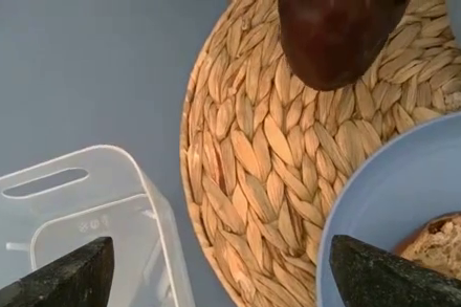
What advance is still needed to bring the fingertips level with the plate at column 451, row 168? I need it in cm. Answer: 9.3 cm
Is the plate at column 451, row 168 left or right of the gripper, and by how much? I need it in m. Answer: right by 0.137 m
